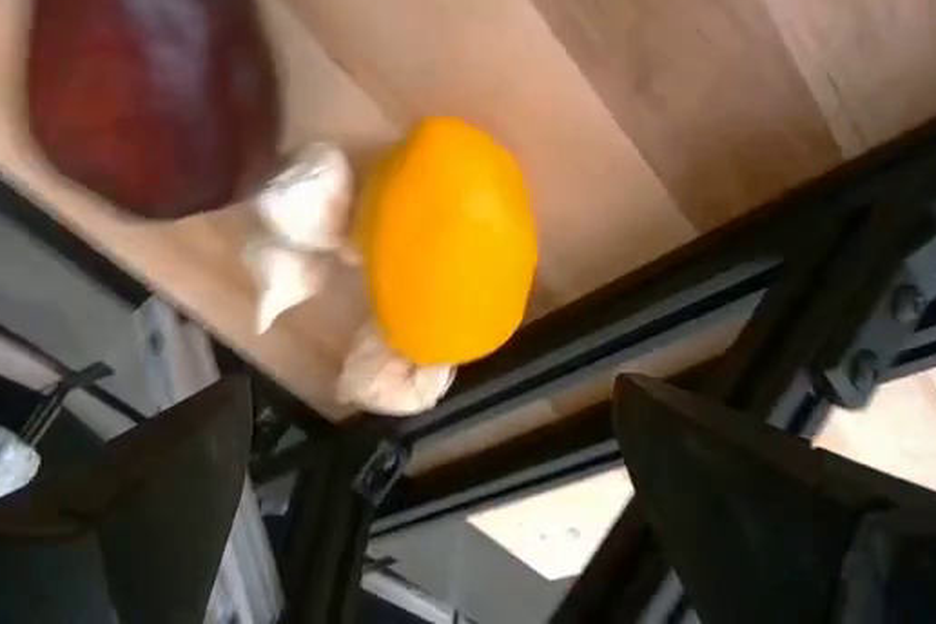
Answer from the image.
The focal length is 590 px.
Question: Give me the longest visible dimension of the orange lemon.
Answer: 7.5 cm

Question: Is the orange lemon's width bigger than 2.2 cm?
Answer: yes

Question: Looking at this photo, what's the depth of the orange lemon?
Answer: 16.4 cm

